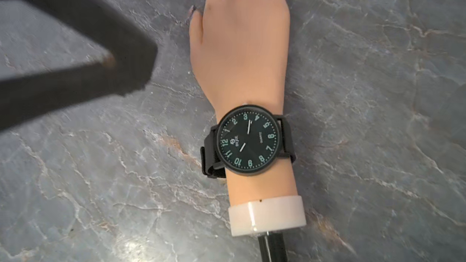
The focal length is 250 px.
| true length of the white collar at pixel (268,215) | 4.4cm |
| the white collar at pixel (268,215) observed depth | 14.2cm |
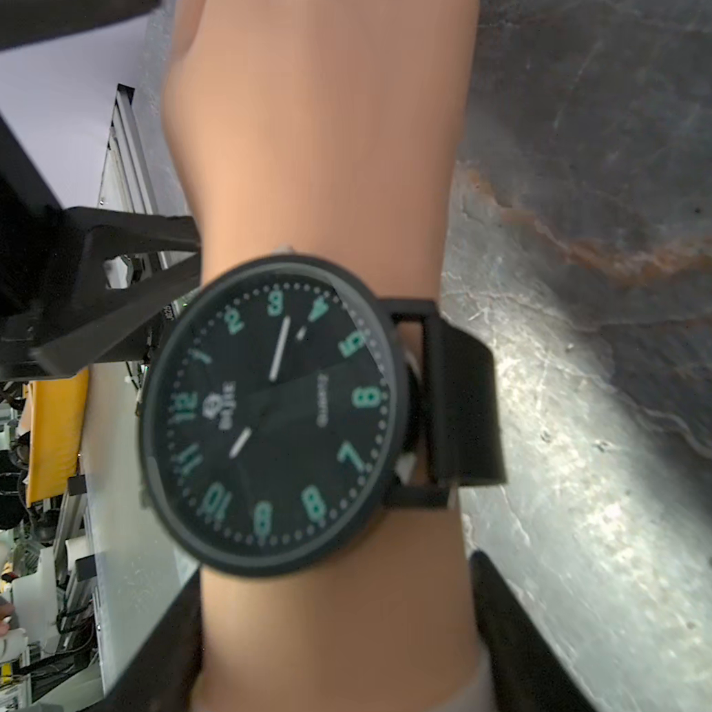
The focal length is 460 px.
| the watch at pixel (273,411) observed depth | 7.3cm |
